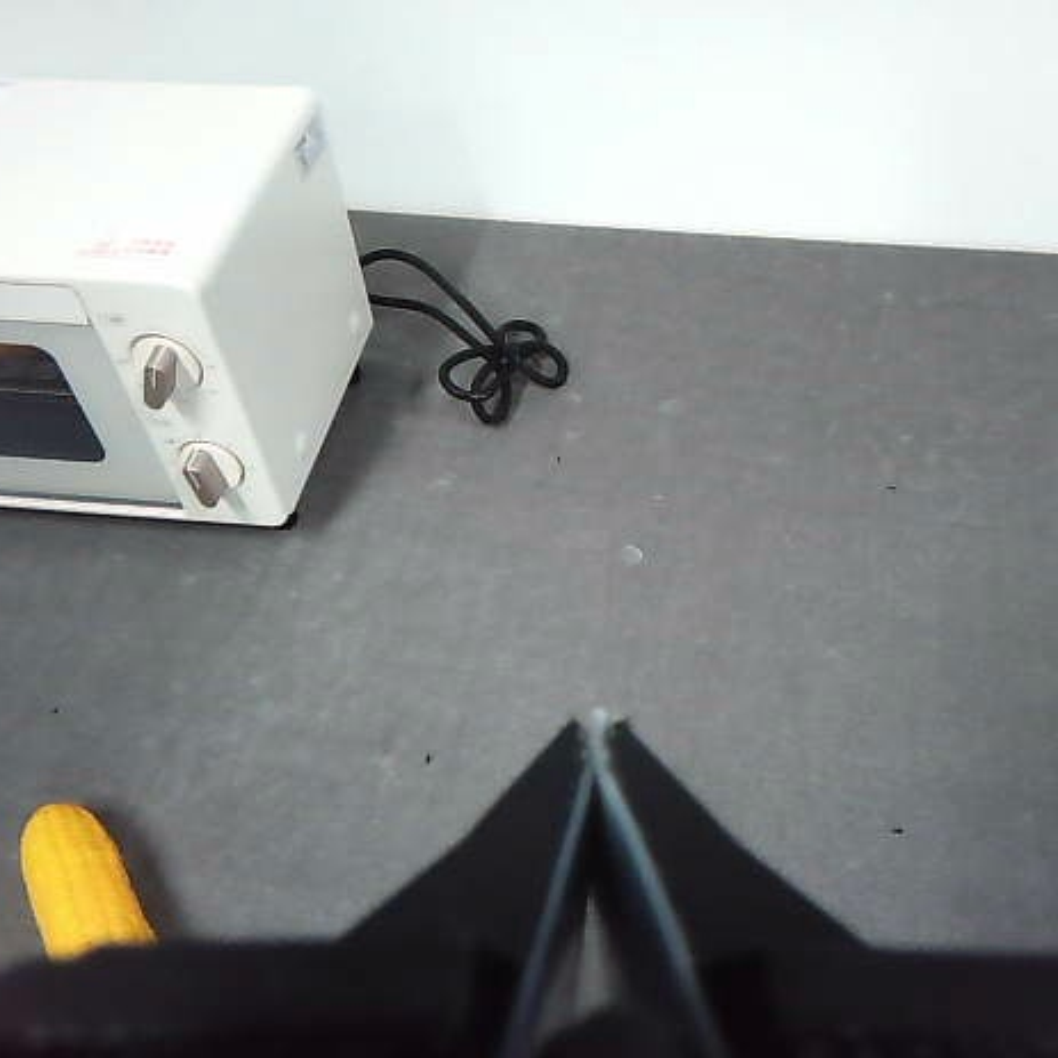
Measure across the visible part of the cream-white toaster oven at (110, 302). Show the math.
Actual size ≈ 25.9 cm
Edges: (105, 513), (117, 83)
Size in pixels = √((117 - 105)² + (513 - 83)²) = 430 px
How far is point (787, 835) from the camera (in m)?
0.525
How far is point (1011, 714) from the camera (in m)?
0.568
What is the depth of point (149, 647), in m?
0.605
